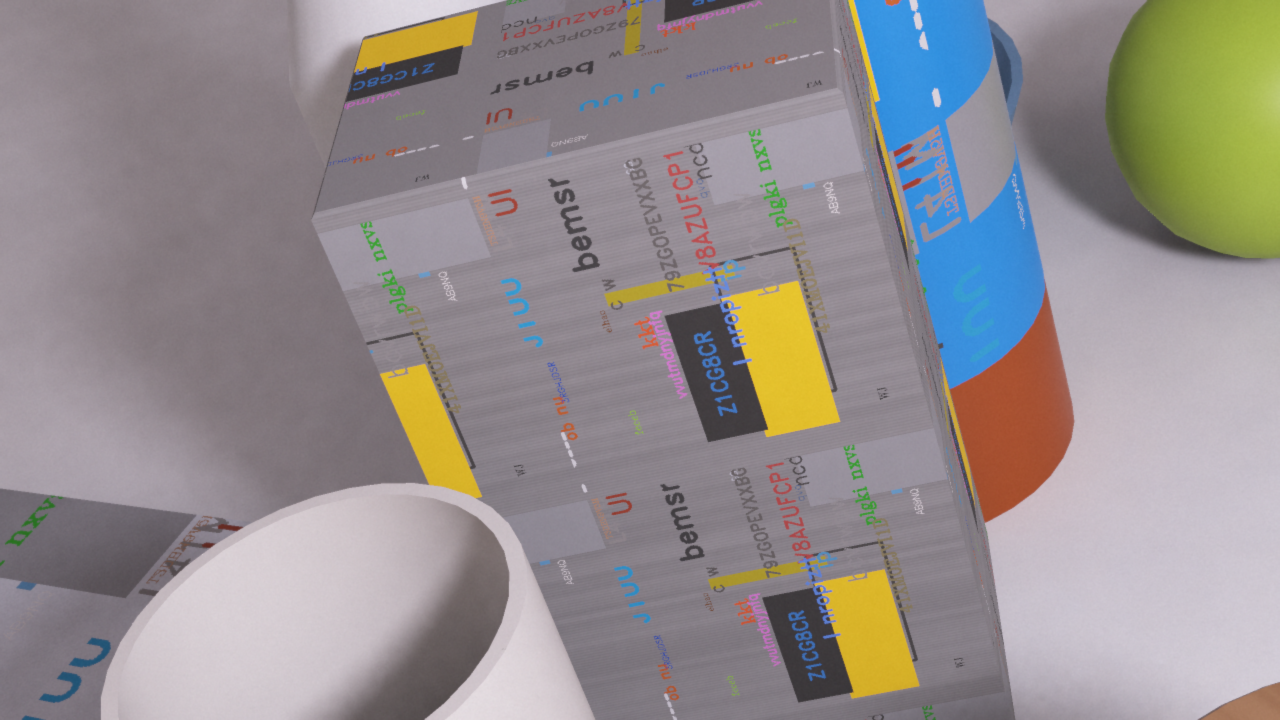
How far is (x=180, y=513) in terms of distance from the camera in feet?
1.91

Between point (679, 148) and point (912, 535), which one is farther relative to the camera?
point (912, 535)

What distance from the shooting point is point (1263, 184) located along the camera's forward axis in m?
0.51

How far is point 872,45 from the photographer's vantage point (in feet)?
1.42

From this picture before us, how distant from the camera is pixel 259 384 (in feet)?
2.11

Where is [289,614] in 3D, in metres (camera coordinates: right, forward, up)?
(-0.064, 0.399, -0.046)

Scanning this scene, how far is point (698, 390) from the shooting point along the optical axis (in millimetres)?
396

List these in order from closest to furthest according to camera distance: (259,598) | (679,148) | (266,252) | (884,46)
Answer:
1. (679,148)
2. (259,598)
3. (884,46)
4. (266,252)

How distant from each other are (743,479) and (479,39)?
0.10 m

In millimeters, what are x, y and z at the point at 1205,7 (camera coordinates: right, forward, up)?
(134, 519, 84)

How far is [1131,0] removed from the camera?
676 mm

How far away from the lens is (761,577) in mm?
422

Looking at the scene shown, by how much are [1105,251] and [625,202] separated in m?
0.24

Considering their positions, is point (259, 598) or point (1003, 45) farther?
point (1003, 45)

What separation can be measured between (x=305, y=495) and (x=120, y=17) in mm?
380

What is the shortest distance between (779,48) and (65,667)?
270 millimetres

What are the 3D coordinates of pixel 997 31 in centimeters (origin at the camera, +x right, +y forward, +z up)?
(9.9, 60.9, 9.1)

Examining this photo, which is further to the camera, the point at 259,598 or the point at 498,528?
the point at 259,598

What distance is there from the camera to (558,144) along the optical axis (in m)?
0.37

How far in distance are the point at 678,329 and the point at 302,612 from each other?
8.6 cm

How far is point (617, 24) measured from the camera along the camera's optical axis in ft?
1.32

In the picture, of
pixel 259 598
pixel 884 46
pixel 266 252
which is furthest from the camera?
pixel 266 252

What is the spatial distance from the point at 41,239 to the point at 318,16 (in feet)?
1.13
